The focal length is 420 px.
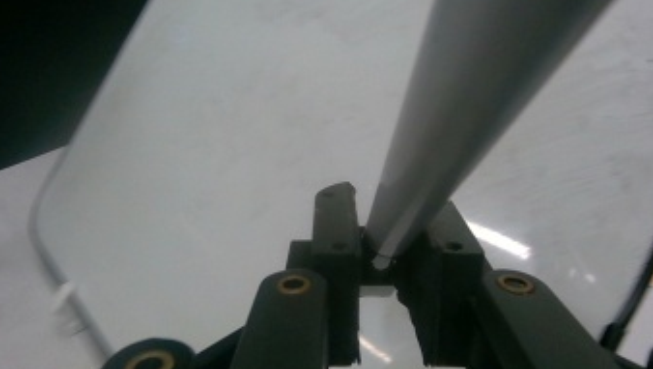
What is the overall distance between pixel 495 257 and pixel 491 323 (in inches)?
3.52

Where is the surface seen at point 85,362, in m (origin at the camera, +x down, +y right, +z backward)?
(0.119, -0.160, -0.279)

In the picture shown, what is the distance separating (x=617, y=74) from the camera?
5.76 inches

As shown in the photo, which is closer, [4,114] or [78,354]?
[78,354]

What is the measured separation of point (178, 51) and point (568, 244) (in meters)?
0.290

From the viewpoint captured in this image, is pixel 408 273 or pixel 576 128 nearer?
pixel 408 273

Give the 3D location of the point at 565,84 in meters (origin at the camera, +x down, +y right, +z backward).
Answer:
(-0.038, 0.090, -0.155)

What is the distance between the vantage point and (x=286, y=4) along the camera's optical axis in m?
0.265

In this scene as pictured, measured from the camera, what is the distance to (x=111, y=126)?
1.111 feet

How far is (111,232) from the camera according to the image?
287 millimetres

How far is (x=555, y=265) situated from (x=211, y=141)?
0.653 ft

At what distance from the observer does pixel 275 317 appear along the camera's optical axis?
2.50 inches

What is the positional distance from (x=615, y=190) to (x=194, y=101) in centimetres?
24.5

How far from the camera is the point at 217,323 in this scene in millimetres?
208

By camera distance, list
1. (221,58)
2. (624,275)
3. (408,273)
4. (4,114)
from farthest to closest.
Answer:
(4,114), (221,58), (624,275), (408,273)

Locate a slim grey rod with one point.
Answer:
(483, 80)

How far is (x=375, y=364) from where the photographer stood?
0.156m

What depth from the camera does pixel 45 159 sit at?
1.707ft
